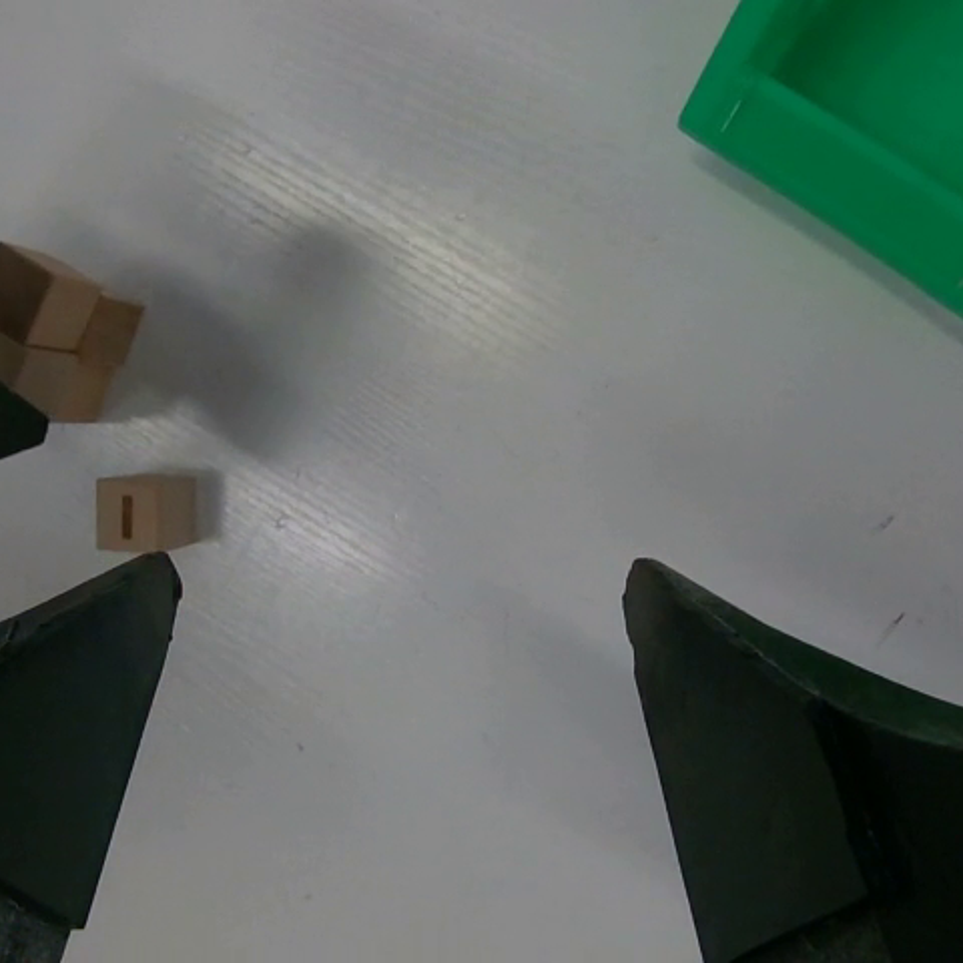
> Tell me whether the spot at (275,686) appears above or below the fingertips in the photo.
Below.
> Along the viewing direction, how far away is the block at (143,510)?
12.8 inches.
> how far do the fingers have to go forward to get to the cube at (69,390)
6.2 inches.
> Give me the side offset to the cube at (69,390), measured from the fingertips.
Left 5.7 inches.
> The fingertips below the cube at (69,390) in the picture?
Yes.
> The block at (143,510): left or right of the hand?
Left.
